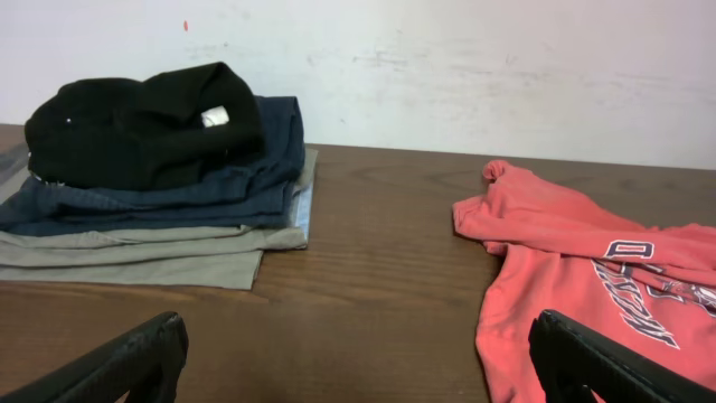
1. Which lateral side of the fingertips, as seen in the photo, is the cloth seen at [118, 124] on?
left
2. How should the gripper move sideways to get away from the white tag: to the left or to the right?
right
